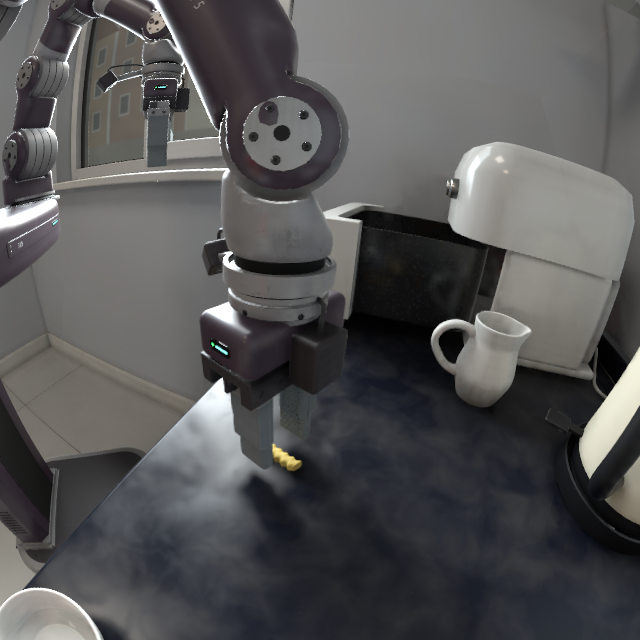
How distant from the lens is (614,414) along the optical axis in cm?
19.9

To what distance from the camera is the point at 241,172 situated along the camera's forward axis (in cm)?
14.6

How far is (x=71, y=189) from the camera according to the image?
1027 mm

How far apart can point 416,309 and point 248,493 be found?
0.33 metres

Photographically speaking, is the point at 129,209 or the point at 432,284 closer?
the point at 432,284

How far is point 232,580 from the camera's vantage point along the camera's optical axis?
0.540 feet

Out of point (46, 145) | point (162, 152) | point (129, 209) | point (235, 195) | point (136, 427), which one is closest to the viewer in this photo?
point (235, 195)

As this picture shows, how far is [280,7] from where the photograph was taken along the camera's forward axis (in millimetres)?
116

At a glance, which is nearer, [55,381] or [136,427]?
[136,427]

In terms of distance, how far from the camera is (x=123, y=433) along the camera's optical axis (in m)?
1.13

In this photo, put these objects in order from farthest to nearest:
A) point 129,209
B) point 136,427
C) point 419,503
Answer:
point 136,427, point 129,209, point 419,503

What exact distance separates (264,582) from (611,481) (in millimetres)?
247

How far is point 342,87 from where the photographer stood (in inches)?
24.91

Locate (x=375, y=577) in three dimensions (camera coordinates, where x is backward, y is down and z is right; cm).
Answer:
(-17.5, 17.8, 3.8)

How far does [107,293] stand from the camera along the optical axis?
46.42 inches

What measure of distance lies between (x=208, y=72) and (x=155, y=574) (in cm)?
30.4

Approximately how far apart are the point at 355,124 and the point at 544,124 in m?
0.45

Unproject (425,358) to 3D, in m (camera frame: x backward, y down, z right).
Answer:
(-0.440, 0.054, 0.148)

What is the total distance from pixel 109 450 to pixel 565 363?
1.12 m

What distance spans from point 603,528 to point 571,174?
0.39m

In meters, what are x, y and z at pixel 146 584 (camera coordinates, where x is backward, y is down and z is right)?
(-0.147, 0.178, -0.117)

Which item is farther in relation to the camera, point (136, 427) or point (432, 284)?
point (136, 427)

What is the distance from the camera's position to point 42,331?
1513 mm
